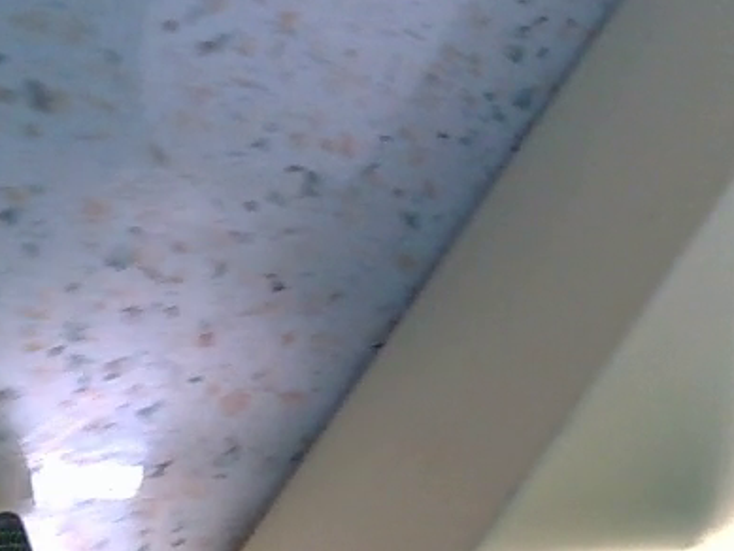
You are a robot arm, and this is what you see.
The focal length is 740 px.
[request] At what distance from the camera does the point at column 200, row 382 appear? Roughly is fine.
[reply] 4 inches
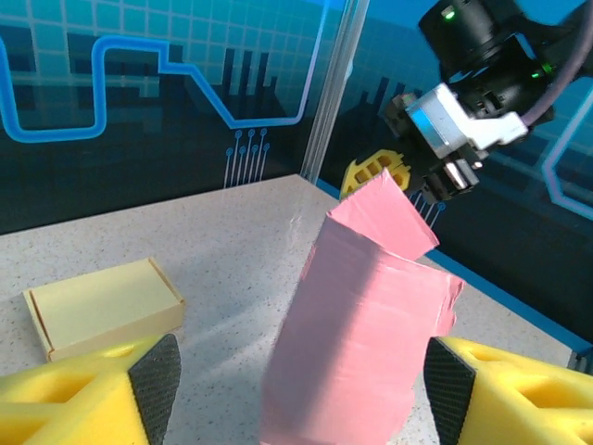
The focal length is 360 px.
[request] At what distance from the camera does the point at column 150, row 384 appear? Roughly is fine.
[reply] 3 inches
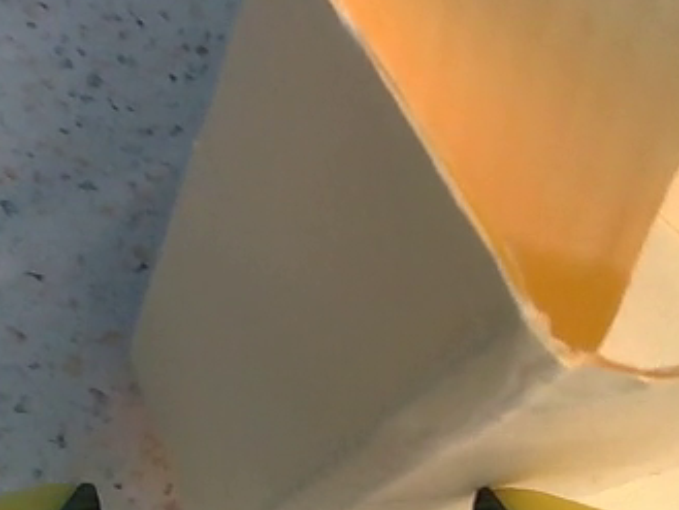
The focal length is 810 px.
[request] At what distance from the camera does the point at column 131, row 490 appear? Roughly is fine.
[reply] 6 inches
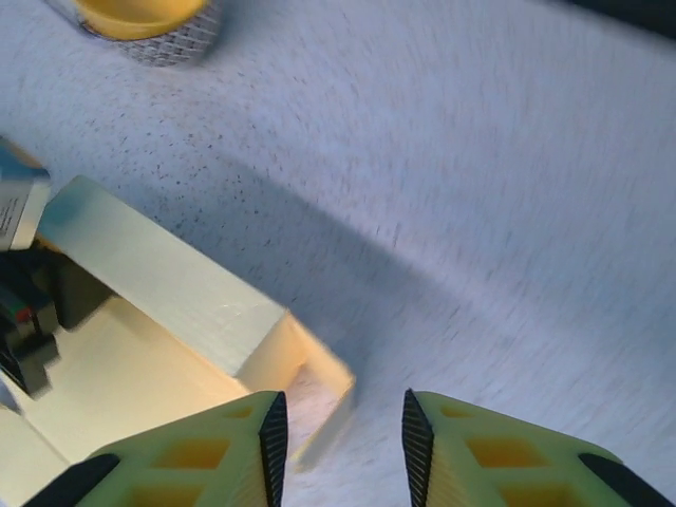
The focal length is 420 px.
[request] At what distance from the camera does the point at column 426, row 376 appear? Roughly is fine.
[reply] 11 inches
